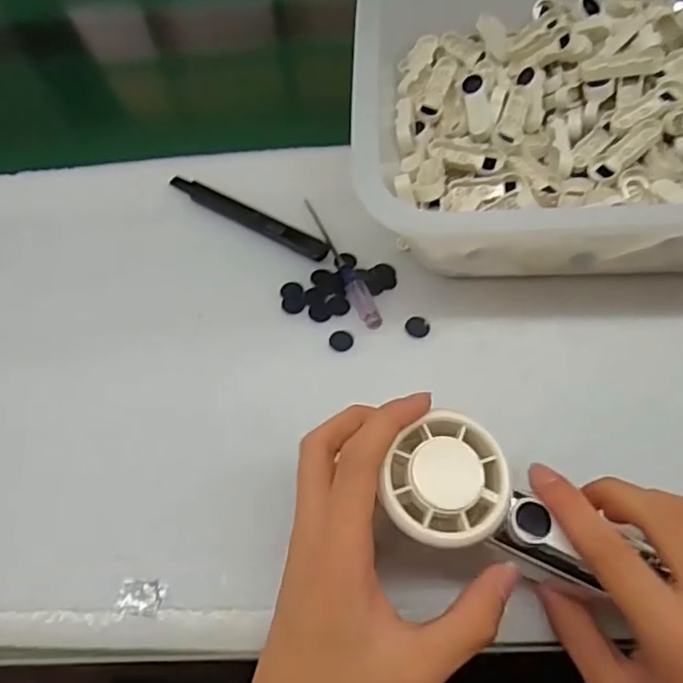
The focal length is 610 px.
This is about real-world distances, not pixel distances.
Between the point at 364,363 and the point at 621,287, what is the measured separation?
17.3 cm

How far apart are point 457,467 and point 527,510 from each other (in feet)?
0.124

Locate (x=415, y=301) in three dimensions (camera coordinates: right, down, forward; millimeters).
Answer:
(47, -25, 388)

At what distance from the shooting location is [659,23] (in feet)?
1.353

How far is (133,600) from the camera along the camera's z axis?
0.986ft

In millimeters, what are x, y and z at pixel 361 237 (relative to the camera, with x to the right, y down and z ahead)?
(13, -71, 417)

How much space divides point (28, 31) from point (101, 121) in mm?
170

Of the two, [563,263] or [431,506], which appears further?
[563,263]

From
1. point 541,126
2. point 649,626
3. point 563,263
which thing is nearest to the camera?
point 649,626

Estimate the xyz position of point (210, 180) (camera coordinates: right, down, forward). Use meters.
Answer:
(-0.096, -0.118, 0.446)

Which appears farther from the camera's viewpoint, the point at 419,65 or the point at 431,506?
the point at 419,65

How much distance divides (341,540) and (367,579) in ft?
0.058

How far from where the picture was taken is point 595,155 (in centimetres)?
39.5

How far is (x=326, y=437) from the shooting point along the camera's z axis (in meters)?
0.275

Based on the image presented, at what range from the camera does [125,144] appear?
1049mm

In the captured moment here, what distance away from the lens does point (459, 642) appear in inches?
8.95

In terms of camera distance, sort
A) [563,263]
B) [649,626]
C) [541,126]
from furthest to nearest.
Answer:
[541,126] > [563,263] > [649,626]

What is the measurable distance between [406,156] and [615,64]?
153 mm

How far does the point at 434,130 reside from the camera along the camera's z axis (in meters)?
0.424

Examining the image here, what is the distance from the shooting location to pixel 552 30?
42.2 centimetres

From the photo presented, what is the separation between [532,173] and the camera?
398mm

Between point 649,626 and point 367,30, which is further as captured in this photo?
point 367,30

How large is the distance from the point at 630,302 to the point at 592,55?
17.5 cm
